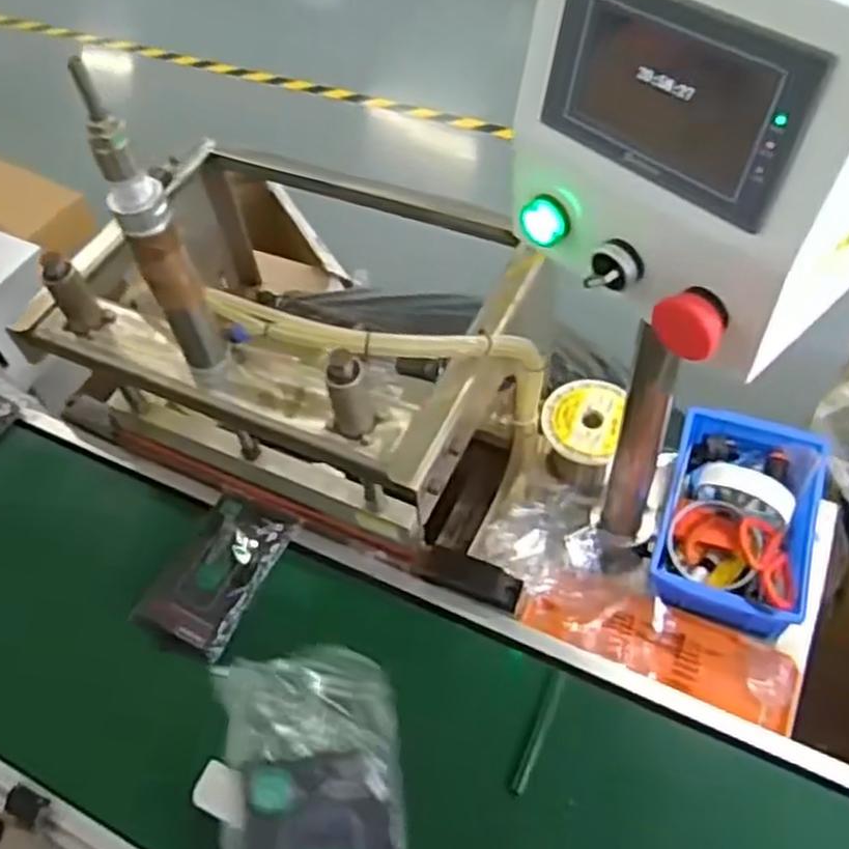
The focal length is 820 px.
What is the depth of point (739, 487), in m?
0.760
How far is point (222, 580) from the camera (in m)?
0.750
